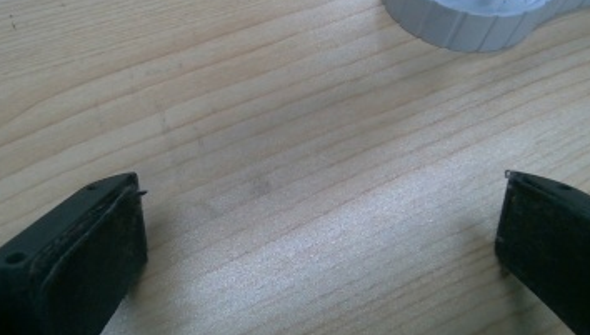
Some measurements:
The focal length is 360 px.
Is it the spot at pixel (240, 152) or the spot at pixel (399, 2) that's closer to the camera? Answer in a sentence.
Of the spot at pixel (240, 152) and the spot at pixel (399, 2), the shallower in depth is the spot at pixel (240, 152).
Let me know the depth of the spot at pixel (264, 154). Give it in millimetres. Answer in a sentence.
In camera coordinates, the spot at pixel (264, 154) has a depth of 109 mm.
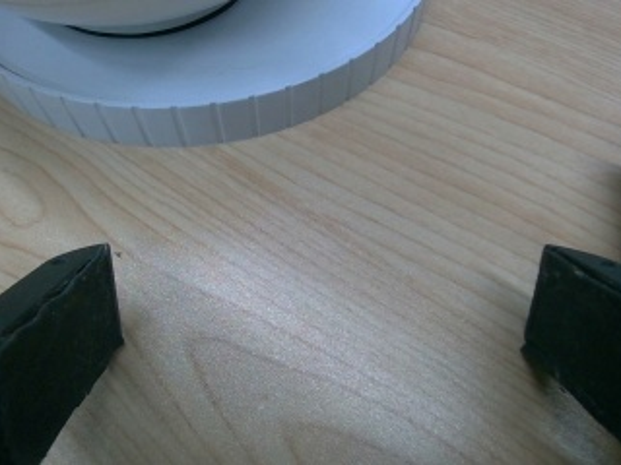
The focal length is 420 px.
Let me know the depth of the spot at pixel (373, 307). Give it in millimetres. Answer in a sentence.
In camera coordinates, the spot at pixel (373, 307) has a depth of 100 mm.
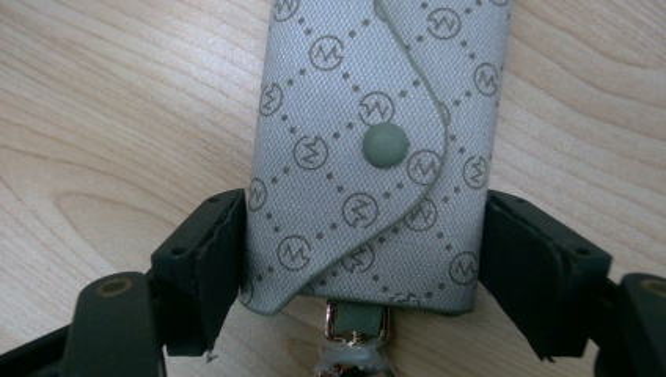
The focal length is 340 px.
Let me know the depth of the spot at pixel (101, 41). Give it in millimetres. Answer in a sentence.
In camera coordinates, the spot at pixel (101, 41) has a depth of 109 mm.
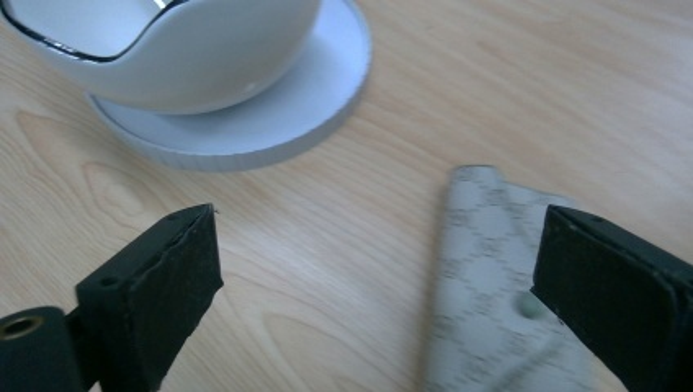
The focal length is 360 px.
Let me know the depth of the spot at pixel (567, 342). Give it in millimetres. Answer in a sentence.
In camera coordinates, the spot at pixel (567, 342) has a depth of 138 mm.
